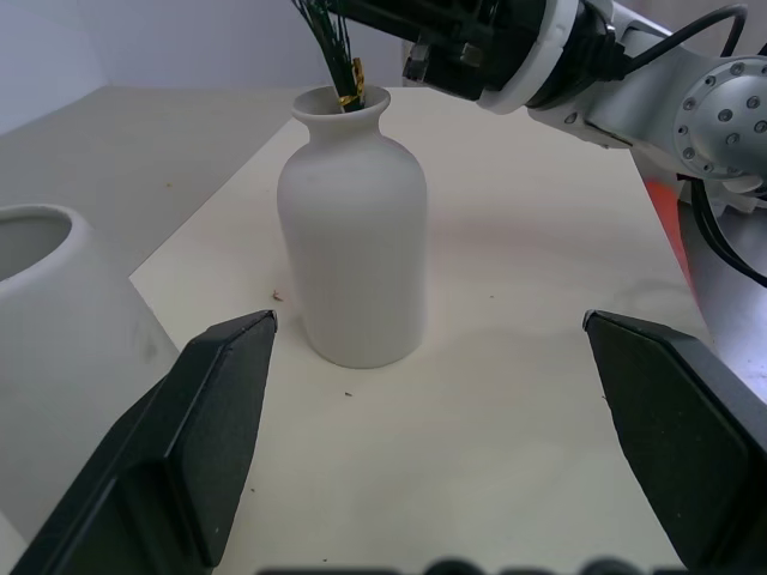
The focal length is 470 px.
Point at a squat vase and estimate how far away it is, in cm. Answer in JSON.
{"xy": [354, 252], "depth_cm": 22.4}
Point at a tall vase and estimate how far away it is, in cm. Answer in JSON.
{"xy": [54, 349], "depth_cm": 12.5}
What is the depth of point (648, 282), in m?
0.312
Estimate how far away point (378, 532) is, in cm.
19.4
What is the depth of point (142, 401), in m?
0.068
